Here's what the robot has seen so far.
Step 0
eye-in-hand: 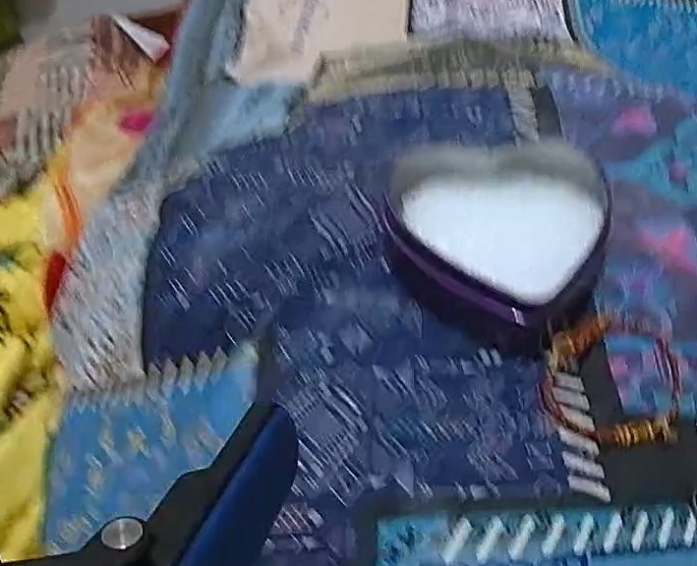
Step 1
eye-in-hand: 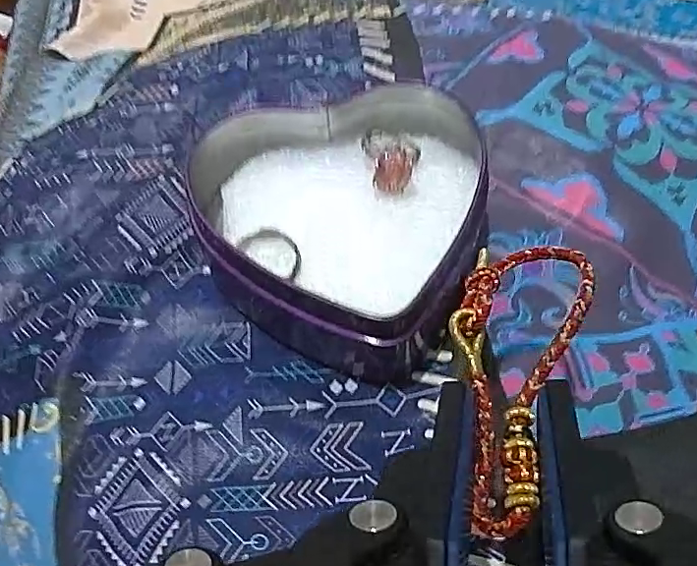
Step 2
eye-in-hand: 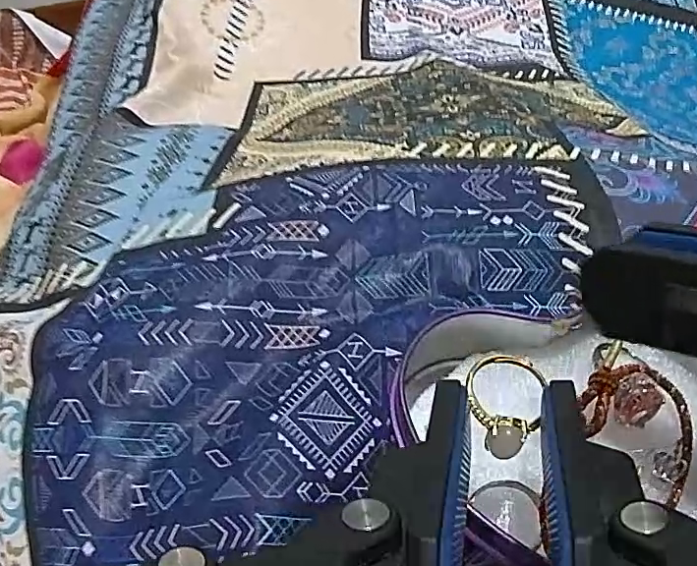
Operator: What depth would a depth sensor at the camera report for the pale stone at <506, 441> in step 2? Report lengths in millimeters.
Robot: Looks like 151 millimeters.
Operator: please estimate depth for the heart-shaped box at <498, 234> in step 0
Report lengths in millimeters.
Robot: The camera is 246 millimeters from the heart-shaped box at <498, 234> in step 0.
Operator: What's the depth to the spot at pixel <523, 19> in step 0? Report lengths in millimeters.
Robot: It's about 565 millimeters away.
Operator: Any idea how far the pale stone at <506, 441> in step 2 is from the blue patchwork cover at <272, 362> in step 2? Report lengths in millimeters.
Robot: approx 76 millimeters
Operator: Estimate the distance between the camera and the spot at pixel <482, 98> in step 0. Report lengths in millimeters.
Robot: It's 325 millimeters away.
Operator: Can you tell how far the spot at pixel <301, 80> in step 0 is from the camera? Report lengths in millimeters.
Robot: Looks like 468 millimeters.
